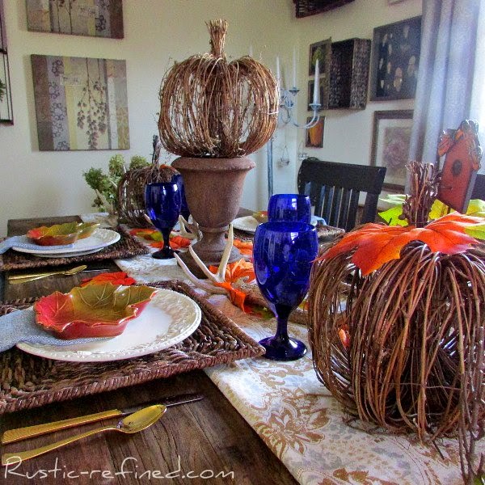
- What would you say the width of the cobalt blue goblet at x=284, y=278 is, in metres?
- ~0.072m
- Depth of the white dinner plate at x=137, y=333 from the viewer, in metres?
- ~1.026m
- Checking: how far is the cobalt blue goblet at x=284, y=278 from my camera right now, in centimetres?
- ~99.9cm
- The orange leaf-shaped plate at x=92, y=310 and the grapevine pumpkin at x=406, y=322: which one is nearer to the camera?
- the grapevine pumpkin
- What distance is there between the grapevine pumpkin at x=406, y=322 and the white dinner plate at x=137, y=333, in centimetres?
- ~41.2cm
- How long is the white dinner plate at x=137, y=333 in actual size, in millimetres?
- ~263mm
